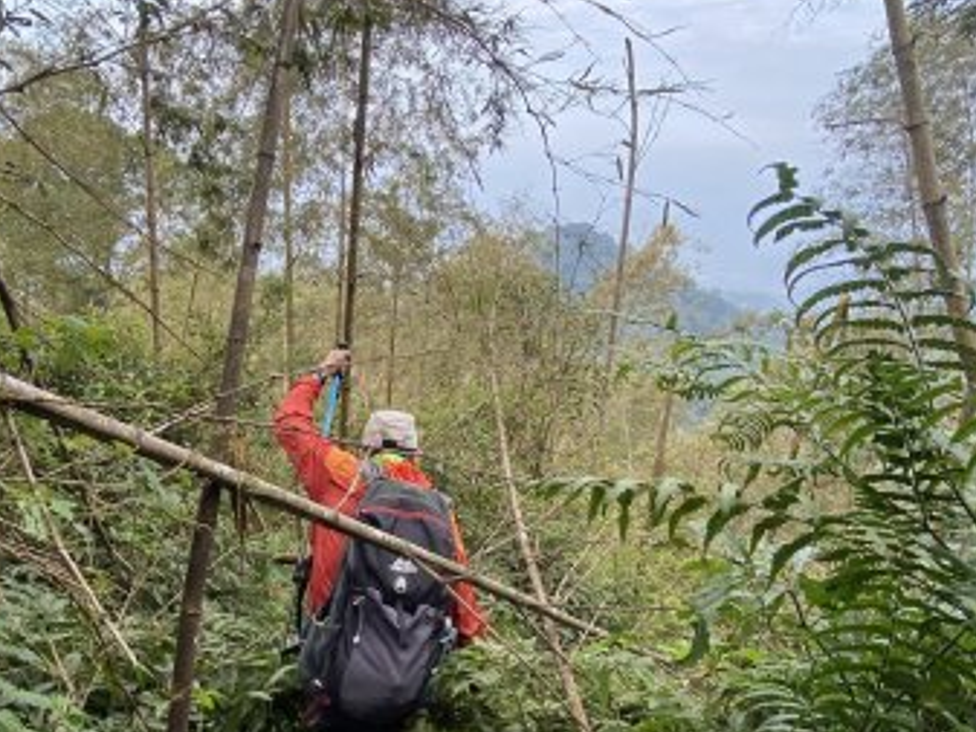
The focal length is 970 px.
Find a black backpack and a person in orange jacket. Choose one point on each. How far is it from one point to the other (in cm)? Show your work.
Black backpack: pixel (383, 611), depth ≈ 265.7 cm
Person in orange jacket: pixel (343, 493), depth ≈ 288.5 cm
Difference in the image plane ≈ 33.1 cm
Depth difference = 288.5 - 265.7 = 22.8 cm
Straight-line distance = √(difference in the image plane² + depth difference²) = √(33.1² + 22.8²) = 40.2 cm
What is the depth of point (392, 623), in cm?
265.7
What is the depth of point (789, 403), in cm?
201.7
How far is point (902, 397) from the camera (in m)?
1.77
